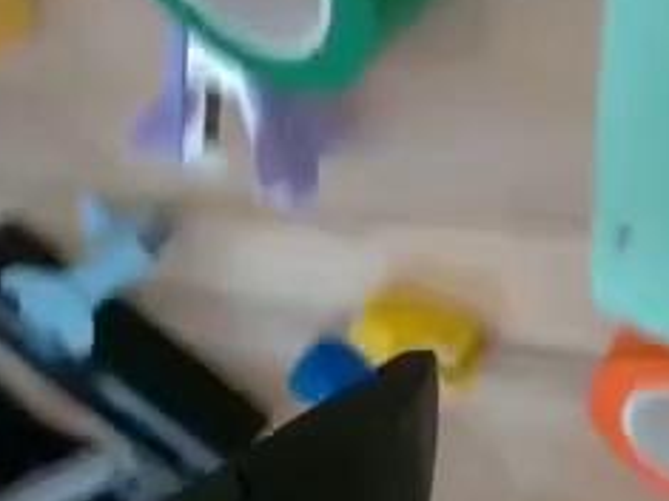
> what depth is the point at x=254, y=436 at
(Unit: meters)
It's 0.43 meters away.
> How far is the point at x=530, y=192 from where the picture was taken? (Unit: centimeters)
The depth is 22 centimeters.
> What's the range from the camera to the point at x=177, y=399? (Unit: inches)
16 inches.
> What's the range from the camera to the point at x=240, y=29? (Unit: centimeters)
I'd say 20 centimeters.
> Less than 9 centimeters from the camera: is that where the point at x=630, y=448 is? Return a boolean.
False
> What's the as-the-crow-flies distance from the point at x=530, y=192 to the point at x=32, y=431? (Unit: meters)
0.57 meters or so.
